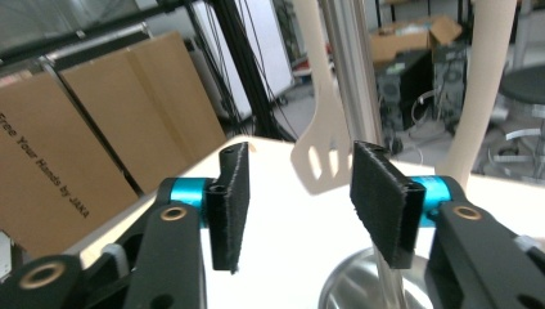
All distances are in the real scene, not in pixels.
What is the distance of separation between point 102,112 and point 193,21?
81.3 cm

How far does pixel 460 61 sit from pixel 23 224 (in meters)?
2.46

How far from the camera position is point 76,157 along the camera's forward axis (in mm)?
1608

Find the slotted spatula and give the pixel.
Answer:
(318, 155)

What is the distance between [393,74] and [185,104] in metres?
1.36

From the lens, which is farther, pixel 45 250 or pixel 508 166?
pixel 45 250

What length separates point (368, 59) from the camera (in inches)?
5.37

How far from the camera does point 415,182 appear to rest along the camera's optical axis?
75 mm

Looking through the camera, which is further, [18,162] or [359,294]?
[18,162]

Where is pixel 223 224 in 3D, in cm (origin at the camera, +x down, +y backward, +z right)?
(1.9, -7.4, -1.3)

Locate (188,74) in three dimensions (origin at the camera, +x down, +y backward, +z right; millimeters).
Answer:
(-565, -1961, -592)

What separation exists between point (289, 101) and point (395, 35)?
102.5 cm

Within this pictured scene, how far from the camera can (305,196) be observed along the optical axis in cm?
43.2

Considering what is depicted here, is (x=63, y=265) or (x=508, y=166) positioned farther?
(x=508, y=166)

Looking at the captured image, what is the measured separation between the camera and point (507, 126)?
134.8cm

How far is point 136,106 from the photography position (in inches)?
69.41

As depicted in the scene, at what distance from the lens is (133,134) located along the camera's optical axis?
1.78 m

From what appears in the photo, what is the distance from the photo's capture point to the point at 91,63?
157.7cm
